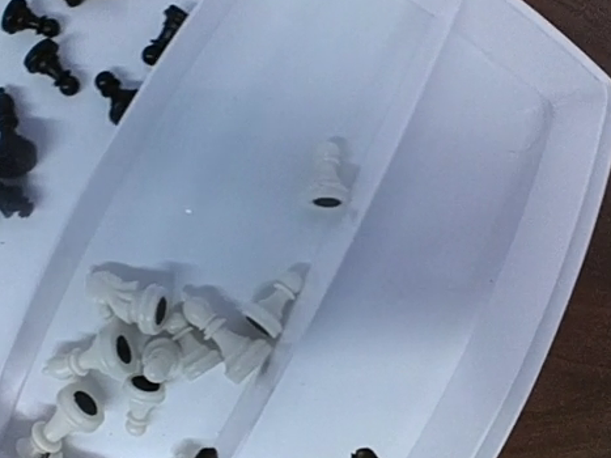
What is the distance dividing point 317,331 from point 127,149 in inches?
3.82

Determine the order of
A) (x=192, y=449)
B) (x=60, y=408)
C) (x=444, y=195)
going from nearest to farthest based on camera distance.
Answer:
(x=60, y=408) < (x=192, y=449) < (x=444, y=195)

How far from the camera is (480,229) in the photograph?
18.4cm

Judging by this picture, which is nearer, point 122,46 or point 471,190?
point 122,46

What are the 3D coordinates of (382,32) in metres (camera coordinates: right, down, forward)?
(0.034, -0.085, 0.178)

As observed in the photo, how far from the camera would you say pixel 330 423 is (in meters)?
0.166

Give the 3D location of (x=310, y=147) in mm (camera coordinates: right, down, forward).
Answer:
(2, -31, 169)

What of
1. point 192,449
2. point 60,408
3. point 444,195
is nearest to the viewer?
point 60,408

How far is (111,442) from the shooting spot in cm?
14.7

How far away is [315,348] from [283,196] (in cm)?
5.9

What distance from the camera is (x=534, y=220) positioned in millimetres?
178

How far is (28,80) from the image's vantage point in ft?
0.479

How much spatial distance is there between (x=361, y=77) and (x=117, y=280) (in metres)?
0.124

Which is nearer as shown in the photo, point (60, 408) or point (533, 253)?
point (60, 408)

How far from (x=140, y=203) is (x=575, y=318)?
0.212 metres

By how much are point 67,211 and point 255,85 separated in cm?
8.6

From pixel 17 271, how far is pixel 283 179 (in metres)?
0.108

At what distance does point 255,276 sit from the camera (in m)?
0.162

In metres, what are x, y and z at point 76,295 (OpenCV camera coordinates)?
(-0.085, 0.025, 0.148)

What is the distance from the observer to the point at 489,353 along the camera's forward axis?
0.537 feet

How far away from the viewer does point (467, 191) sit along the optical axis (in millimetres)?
183

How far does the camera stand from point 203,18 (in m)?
0.145
